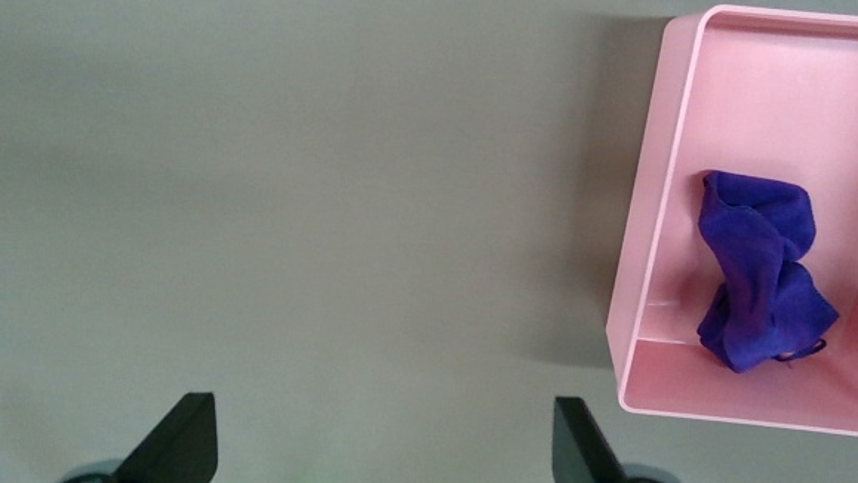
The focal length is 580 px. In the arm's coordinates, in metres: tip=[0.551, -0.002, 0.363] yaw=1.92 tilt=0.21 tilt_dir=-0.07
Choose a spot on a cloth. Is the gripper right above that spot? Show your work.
Cloth: at (759, 273)
Where the gripper would land: (446, 145)
Error right in the image ≈ 0.265 m
Error up in the image ≈ -0.097 m
Image right, in the arm's axes = (cos(yaw), sin(yaw)) = (cos(1.92), sin(1.92)) = (-0.342, 0.940)
Image up, in the arm's axes = (-sin(yaw), cos(yaw)) = (-0.940, -0.342)
Move = error right × image right + error up × image up = 0.265 × (-0.342, 0.940) + (-0.097) × (-0.940, -0.342) = (0.001, 0.282) m
New position = tip + move = (0.551, -0.002) + (0.001, 0.282) = (0.552, 0.280) m
Length of the move = √(0.001² + 0.282²) = 0.282 m
Lined up (within 0.02 m)? 0.282 ≥ 0.02, so no
